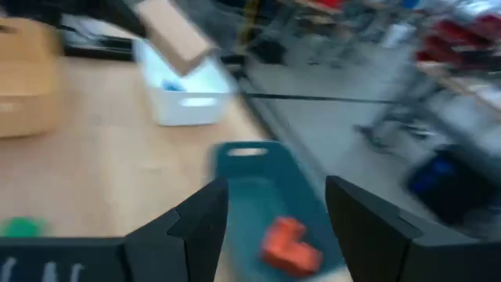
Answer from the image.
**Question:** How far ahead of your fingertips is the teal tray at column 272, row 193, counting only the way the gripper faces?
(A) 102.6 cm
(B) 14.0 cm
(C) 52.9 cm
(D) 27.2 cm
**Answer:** D

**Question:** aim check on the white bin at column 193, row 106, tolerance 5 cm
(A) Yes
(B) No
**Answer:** B

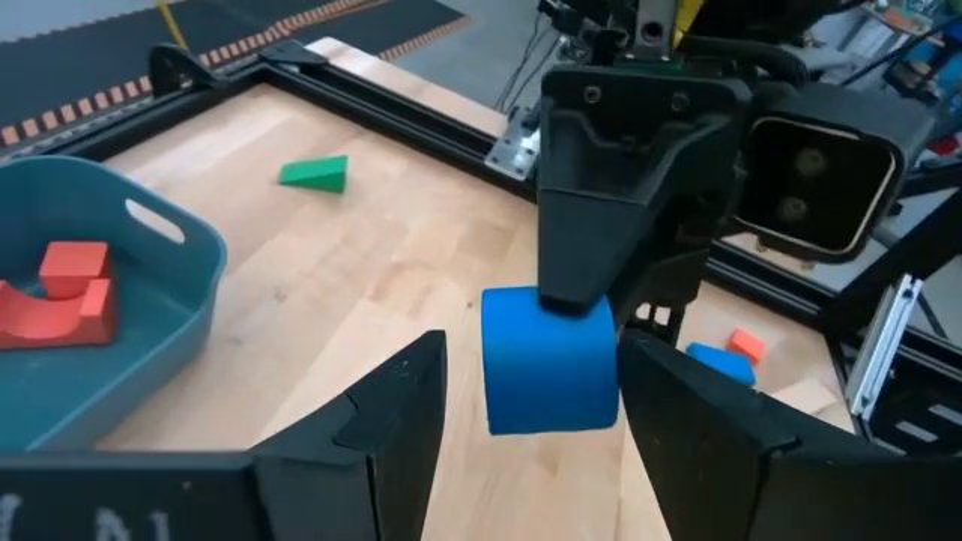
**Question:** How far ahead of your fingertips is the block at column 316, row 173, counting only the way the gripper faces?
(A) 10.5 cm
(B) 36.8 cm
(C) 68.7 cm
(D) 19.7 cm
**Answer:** B

